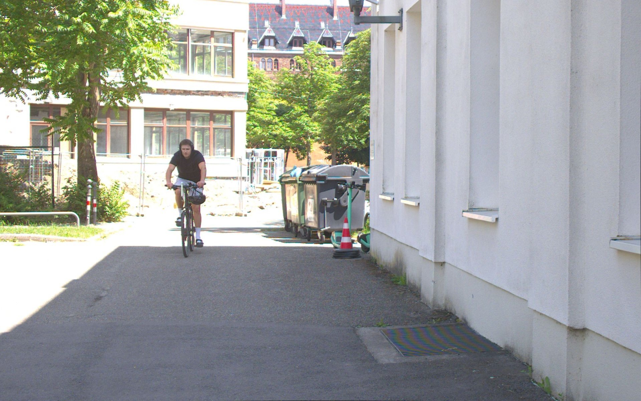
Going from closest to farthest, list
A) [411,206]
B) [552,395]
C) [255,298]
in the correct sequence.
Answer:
[552,395]
[255,298]
[411,206]

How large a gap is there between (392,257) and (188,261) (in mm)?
3187

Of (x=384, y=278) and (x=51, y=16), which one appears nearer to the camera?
(x=384, y=278)

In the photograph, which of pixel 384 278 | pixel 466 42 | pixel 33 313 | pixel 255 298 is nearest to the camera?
pixel 466 42

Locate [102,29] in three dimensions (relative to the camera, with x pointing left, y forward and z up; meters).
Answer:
(4.81, 25.53, 3.70)

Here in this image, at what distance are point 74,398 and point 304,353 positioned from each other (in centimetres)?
218

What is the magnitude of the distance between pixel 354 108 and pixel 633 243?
6475 cm

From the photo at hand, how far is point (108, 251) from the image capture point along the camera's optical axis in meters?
18.7

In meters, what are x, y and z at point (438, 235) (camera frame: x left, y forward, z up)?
(-1.19, 11.42, -0.38)

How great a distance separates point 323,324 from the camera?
10699mm

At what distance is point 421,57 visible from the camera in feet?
45.1

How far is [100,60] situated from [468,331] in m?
18.2

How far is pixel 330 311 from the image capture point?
11522mm

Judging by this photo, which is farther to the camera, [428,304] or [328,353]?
[428,304]

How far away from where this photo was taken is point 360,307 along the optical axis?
38.6 feet

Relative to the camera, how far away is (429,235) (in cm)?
1188

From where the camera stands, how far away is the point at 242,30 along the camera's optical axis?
60106 mm

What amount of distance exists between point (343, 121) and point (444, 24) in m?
59.7

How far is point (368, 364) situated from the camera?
859cm

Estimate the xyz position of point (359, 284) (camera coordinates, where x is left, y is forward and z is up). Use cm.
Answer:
(-50, 1396, -107)

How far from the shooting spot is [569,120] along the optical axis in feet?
22.3

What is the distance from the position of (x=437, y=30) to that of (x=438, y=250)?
221 cm

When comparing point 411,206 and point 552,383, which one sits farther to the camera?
point 411,206
